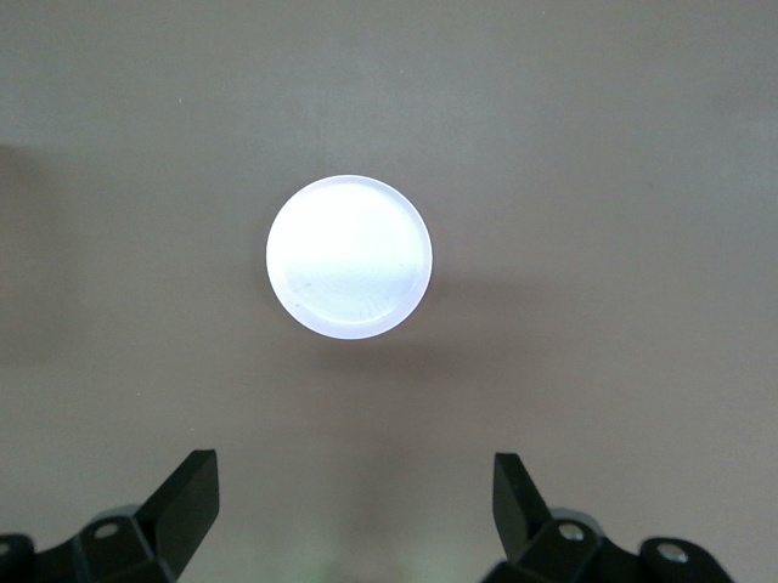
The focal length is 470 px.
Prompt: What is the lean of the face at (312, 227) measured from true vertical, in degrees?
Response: 86

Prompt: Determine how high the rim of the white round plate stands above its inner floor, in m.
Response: 0.014

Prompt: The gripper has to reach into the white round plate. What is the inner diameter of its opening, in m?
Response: 0.173

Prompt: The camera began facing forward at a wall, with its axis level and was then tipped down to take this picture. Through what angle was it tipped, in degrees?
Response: 79

